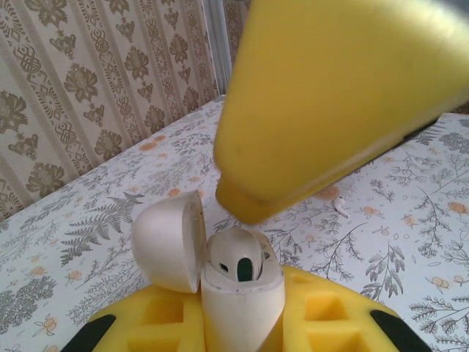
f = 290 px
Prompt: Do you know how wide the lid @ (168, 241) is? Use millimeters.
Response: approx. 18 millimeters

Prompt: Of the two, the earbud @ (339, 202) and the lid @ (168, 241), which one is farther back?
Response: the earbud

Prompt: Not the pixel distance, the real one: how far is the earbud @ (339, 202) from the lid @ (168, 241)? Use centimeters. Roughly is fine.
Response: approx. 37 centimeters

